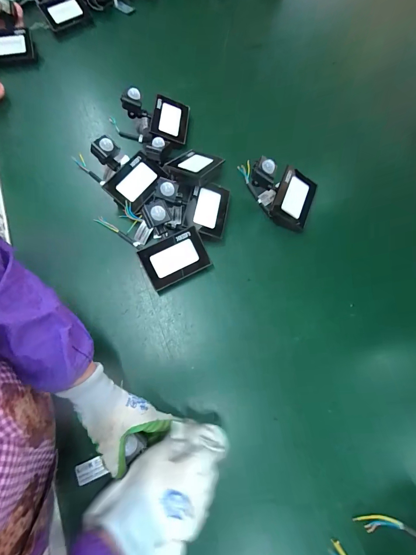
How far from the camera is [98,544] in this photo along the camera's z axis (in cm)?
27.1

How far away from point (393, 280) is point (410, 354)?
181 millimetres

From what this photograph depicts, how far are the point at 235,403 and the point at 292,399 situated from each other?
0.138 m

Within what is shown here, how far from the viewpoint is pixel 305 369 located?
665 mm

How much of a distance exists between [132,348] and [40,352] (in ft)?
0.580

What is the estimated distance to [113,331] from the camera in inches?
18.43

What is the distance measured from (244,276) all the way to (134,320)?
203 millimetres

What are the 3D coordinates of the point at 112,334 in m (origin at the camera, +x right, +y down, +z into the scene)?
(-0.162, 0.098, 0.468)

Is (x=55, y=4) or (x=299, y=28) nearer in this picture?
(x=55, y=4)

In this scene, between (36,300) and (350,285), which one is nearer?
(36,300)

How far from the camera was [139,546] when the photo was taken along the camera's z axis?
11.44 inches

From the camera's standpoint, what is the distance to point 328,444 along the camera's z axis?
61.4cm

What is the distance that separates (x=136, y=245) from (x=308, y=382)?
0.507m

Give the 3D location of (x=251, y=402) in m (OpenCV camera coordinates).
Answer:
(0.099, 0.284, 0.627)

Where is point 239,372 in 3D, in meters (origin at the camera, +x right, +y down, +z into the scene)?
(0.072, 0.221, 0.638)

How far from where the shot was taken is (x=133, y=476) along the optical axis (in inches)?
13.00

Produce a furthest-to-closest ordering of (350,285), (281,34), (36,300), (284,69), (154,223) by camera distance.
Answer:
1. (284,69)
2. (281,34)
3. (350,285)
4. (154,223)
5. (36,300)

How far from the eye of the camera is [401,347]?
2.135ft

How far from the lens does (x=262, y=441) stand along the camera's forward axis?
589 mm

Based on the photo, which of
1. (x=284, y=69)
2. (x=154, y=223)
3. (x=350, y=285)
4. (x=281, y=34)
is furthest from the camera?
(x=284, y=69)

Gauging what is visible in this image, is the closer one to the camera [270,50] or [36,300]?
[36,300]

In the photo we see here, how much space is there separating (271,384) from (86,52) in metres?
0.952

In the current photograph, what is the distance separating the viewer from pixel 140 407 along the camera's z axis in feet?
1.158
